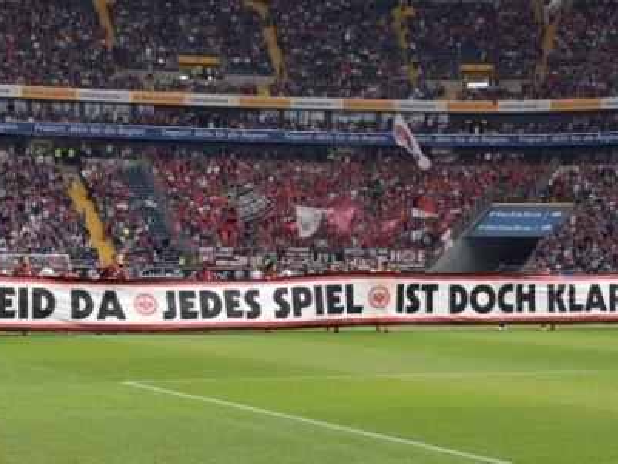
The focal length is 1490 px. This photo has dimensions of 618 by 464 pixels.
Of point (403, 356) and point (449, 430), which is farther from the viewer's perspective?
point (403, 356)

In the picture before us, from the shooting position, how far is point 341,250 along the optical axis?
250ft

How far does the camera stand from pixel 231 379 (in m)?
19.6

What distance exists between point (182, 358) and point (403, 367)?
13.0 ft

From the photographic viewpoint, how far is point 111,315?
3071cm

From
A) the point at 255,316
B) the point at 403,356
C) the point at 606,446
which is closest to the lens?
the point at 606,446

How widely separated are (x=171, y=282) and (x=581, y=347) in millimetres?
8679

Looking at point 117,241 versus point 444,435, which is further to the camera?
point 117,241

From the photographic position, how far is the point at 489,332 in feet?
108

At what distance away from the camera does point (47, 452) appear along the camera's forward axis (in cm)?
1230

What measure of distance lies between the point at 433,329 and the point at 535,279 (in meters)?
2.80

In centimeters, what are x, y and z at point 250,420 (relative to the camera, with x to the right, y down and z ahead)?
(-57, 183, 1460)

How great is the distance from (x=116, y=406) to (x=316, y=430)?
3.18 m

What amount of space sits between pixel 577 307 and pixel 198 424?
21.3 metres

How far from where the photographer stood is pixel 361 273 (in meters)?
32.9

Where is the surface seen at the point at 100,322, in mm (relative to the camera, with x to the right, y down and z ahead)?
(-4212, 1846, 30673)

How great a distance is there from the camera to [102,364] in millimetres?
22592

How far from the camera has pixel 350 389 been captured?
1816 centimetres

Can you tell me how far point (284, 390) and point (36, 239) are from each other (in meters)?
56.3

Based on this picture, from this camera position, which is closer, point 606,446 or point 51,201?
point 606,446

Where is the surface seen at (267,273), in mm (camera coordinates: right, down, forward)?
(-955, 959, 34553)

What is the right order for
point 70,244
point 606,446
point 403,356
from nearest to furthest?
point 606,446 → point 403,356 → point 70,244

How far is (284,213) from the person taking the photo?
80.0m
